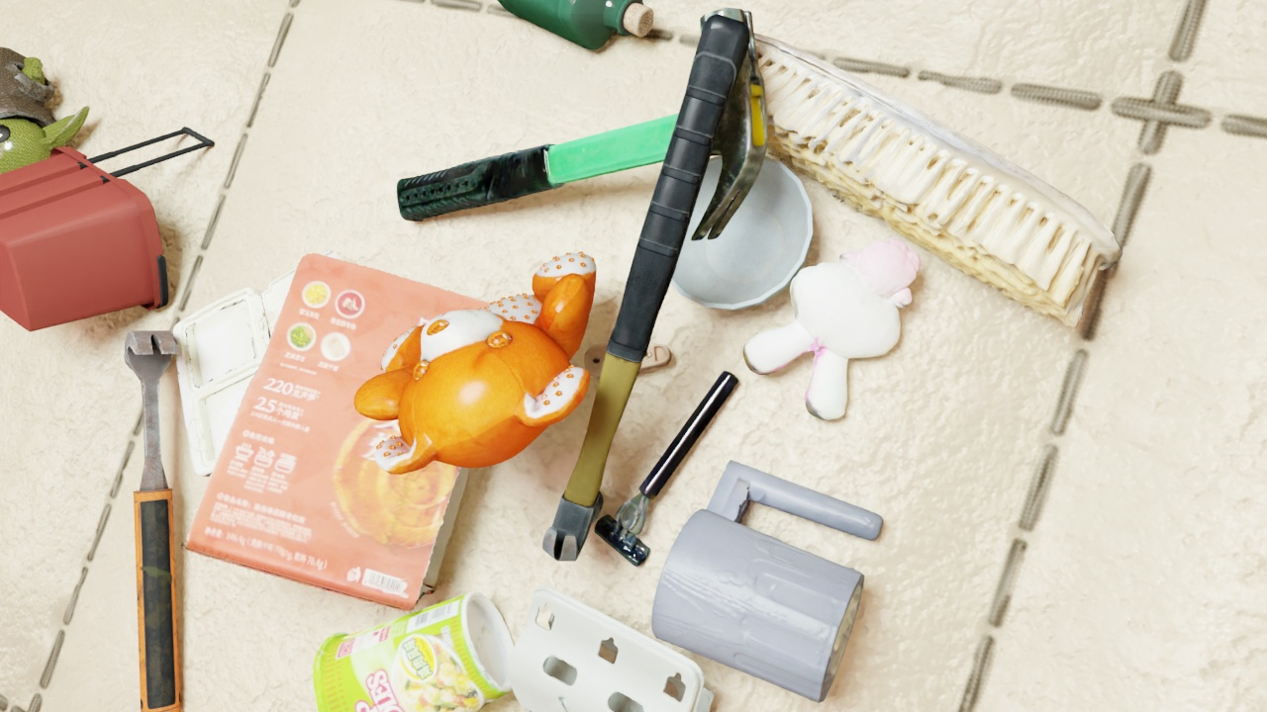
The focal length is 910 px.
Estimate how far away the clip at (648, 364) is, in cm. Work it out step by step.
Endpoints: (583, 364), (672, 352)
Actual size: about 6.3 cm
Size in the image = sqrt((672 - 583)^2 + (364 - 352)^2) = 90 px
Depth = focal length * actual size / size in the image = 910 * 6.3 / 90 = 63.7 cm
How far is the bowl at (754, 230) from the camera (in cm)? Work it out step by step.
Endpoints: (717, 157), (717, 309)
Actual size: about 10.1 cm
Size in the image = 309 - 157 = 152 px
Depth = focal length * actual size / size in the image = 910 * 10.1 / 152 = 60.5 cm
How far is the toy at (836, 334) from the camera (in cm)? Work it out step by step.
Endpoints: (918, 255), (806, 406)
Actual size: about 11.7 cm
Size in the image = sqrt((918 - 806)^2 + (406 - 255)^2) = 188 px
Depth = focal length * actual size / size in the image = 910 * 11.7 / 188 = 56.6 cm
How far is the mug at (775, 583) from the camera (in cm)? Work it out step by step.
Endpoints: (672, 545), (856, 614)
Actual size: about 11.9 cm
Size in the image = sqrt((856 - 672)^2 + (614 - 545)^2) = 197 px
Depth = focal length * actual size / size in the image = 910 * 11.9 / 197 = 55.0 cm
